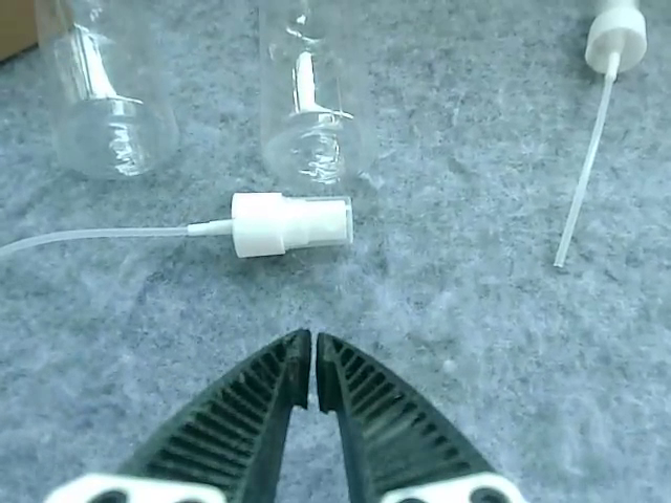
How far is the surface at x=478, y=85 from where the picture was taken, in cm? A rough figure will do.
about 21 centimeters
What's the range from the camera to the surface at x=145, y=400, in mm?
about 150 millimeters
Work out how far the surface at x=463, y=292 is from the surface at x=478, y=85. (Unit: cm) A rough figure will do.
about 10 centimeters
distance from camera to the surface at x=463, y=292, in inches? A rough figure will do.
about 7 inches
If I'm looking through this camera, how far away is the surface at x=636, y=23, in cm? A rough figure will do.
about 20 centimeters
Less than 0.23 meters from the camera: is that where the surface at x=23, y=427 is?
yes
